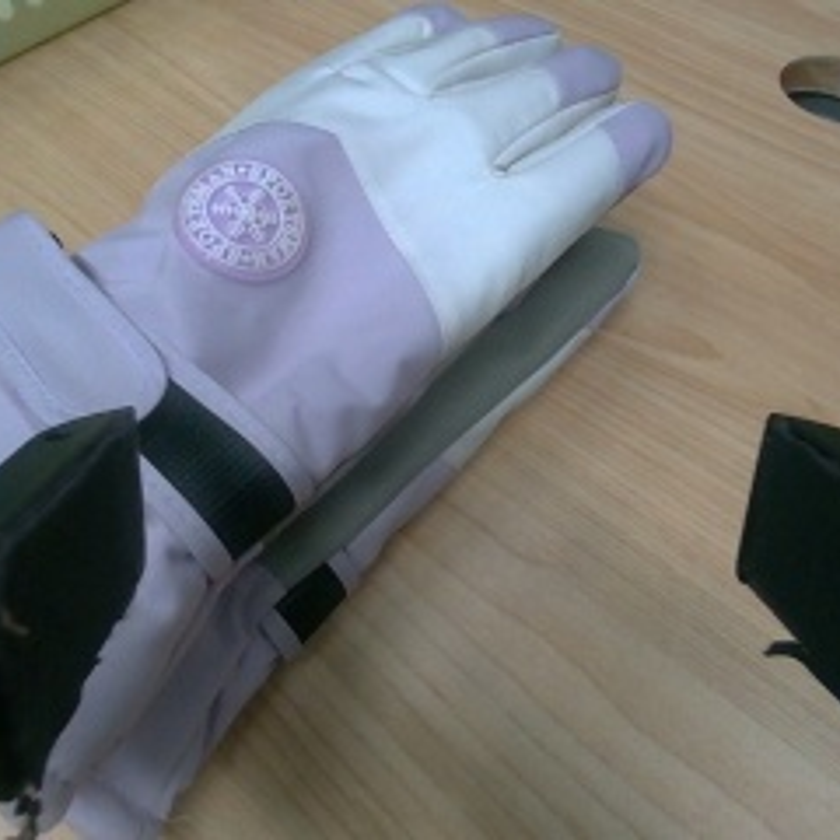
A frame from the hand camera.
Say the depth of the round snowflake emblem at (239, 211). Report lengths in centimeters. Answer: 16 centimeters
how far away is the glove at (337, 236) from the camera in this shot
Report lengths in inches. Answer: 7 inches
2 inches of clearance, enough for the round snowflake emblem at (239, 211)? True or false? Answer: true
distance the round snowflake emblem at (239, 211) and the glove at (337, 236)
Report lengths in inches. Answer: 1 inch
